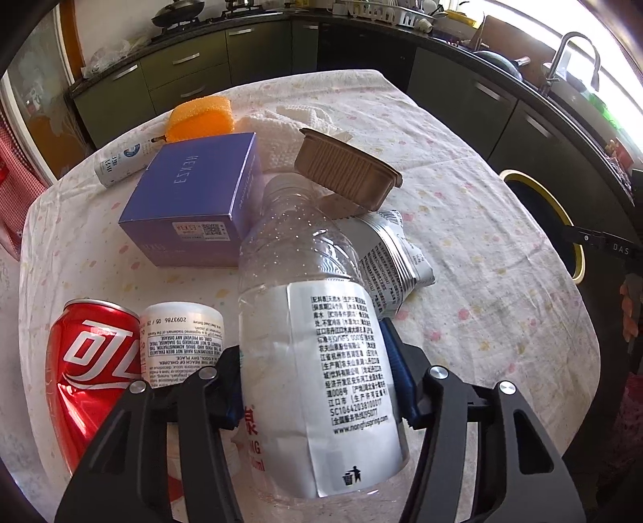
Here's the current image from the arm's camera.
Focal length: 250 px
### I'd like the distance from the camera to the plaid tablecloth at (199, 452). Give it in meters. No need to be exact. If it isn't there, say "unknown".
unknown

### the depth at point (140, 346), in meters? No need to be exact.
0.10

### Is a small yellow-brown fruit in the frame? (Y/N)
N

